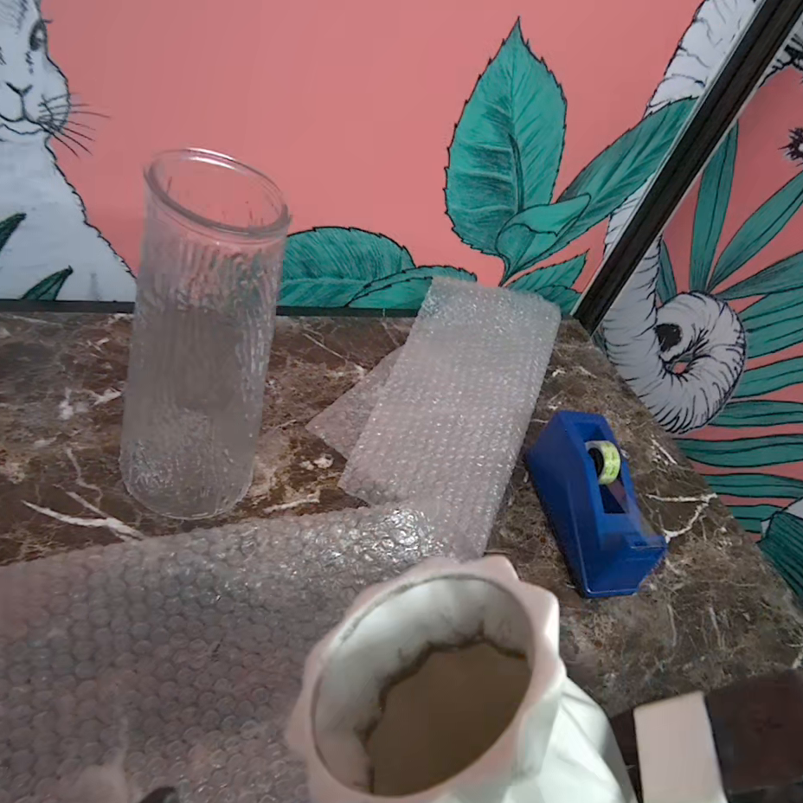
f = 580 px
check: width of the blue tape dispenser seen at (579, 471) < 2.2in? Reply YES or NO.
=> NO
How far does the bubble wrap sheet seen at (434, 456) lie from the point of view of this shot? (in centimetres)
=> 51.2cm
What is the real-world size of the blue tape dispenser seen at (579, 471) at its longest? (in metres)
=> 0.160m
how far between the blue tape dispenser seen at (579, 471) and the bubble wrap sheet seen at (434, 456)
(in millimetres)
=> 126mm
